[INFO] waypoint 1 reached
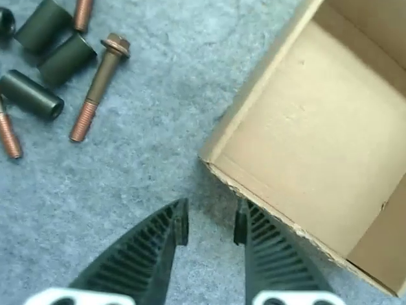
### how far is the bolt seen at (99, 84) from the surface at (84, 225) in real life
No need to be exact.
10cm.

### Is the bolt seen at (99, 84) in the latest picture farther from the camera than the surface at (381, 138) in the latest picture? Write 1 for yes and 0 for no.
0

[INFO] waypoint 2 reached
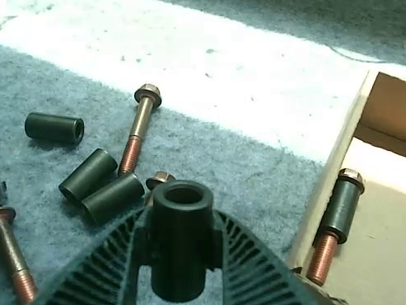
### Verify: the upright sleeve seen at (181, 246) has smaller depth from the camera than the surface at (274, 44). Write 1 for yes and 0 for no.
1

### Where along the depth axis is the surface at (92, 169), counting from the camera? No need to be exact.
23cm.

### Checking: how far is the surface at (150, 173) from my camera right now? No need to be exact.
25cm.

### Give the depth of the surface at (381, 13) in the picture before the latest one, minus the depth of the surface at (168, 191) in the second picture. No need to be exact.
7cm.

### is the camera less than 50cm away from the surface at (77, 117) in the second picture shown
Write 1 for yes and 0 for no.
1

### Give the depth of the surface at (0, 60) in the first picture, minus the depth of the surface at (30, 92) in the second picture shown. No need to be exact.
-9cm.

